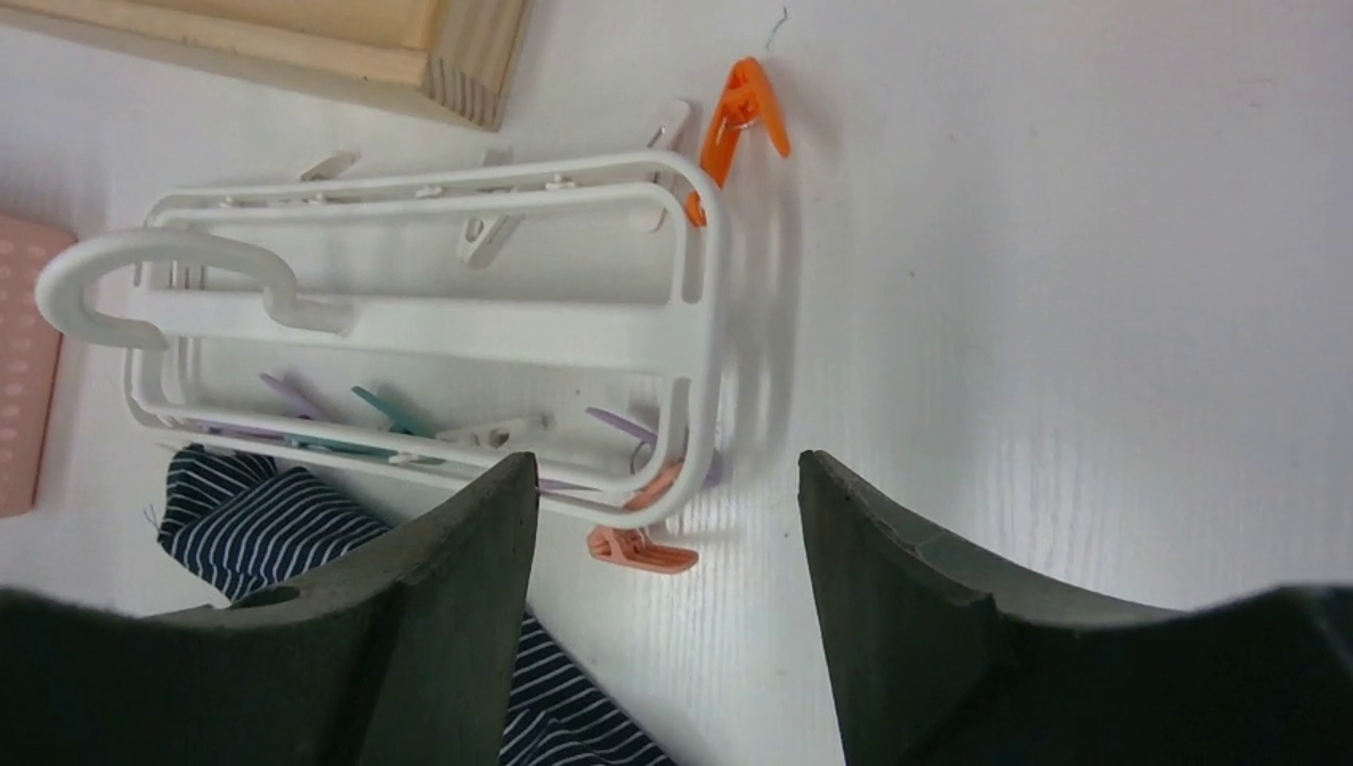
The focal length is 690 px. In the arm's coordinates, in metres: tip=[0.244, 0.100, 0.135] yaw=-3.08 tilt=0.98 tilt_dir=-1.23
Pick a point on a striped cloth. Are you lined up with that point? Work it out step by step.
Striped cloth: at (256, 525)
Where the gripper would land, going straight down: (795, 440)
Gap right in the image ≈ -0.246 m
Gap up in the image ≈ -0.043 m
Image right, in the arm's axes = (cos(yaw), sin(yaw)) = (cos(-3.08), sin(-3.08)) = (-0.998, -0.062)
Image up, in the arm's axes = (-sin(yaw), cos(yaw)) = (0.062, -0.998)
Move = gap right × image right + gap up × image up = -0.246 × (-0.998, -0.062) + (-0.043) × (0.062, -0.998) = (0.243, 0.058) m
Goal = tip + move = (0.244, 0.100) + (0.243, 0.058) = (0.487, 0.158) m
Distance to move = √(0.243² + 0.058²) = 0.250 m
Lined up (within 0.02 m)? 0.250 ≥ 0.02, so no
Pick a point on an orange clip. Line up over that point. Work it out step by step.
Orange clip: at (749, 104)
Where the gripper would land, going straight down: (795, 440)
Gap right in the image ≈ -0.011 m
Gap up in the image ≈ 0.126 m
Image right, in the arm's axes = (cos(yaw), sin(yaw)) = (cos(-3.08), sin(-3.08)) = (-0.998, -0.062)
Image up, in the arm's axes = (-sin(yaw), cos(yaw)) = (0.062, -0.998)
Move = gap right × image right + gap up × image up = -0.011 × (-0.998, -0.062) + 0.126 × (0.062, -0.998) = (0.019, -0.125) m
Goal = tip + move = (0.244, 0.100) + (0.019, -0.125) = (0.263, -0.025) m
Distance to move = √(0.019² + (-0.125)²) = 0.126 m
Lined up before the move (within 0.02 m)? 0.126 ≥ 0.02, so no
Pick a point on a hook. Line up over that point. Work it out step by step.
Hook: at (142, 246)
Where the gripper would land, going straight down: (795, 440)
Gap right in the image ≈ -0.181 m
Gap up in the image ≈ 0.064 m
Image right, in the arm's axes = (cos(yaw), sin(yaw)) = (cos(-3.08), sin(-3.08)) = (-0.998, -0.062)
Image up, in the arm's axes = (-sin(yaw), cos(yaw)) = (0.062, -0.998)
Move = gap right × image right + gap up × image up = -0.181 × (-0.998, -0.062) + 0.064 × (0.062, -0.998) = (0.185, -0.053) m
Goal = tip + move = (0.244, 0.100) + (0.185, -0.053) = (0.429, 0.047) m
Distance to move = √(0.185² + (-0.053)²) = 0.192 m
Lined up before the move (within 0.02 m)? 0.192 ≥ 0.02, so no
